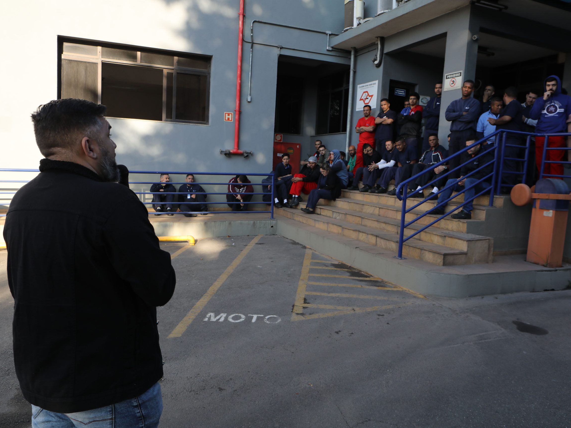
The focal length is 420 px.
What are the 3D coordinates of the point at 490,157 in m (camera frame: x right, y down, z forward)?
(3.40, -0.94, 6.99)

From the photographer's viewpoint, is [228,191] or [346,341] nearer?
[346,341]

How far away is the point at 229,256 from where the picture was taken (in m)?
7.67

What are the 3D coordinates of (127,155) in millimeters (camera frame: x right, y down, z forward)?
(-3979, -1487, 10668)

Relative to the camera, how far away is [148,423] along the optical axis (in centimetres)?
157

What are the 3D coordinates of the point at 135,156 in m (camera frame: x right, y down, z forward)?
(-3.80, -1.47, 10.72)

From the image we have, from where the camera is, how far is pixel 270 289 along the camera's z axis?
5696 mm

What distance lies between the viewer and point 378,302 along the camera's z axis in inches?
203

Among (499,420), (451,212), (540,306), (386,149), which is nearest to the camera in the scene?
(499,420)

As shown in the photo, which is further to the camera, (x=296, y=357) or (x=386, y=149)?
(x=386, y=149)

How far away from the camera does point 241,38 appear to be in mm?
11233

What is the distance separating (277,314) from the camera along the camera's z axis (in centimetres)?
473

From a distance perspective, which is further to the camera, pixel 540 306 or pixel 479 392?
pixel 540 306

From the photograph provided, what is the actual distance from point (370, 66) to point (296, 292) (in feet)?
26.6

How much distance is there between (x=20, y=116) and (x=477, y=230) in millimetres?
10056

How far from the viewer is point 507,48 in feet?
34.1

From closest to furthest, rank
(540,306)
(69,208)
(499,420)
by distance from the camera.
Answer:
(69,208), (499,420), (540,306)

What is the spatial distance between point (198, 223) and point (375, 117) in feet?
17.8

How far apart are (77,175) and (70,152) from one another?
3.8 inches

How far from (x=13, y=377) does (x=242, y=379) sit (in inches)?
69.8

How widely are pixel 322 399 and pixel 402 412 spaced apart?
56cm

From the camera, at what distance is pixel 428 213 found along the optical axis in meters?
6.29

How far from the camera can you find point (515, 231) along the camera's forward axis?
665cm
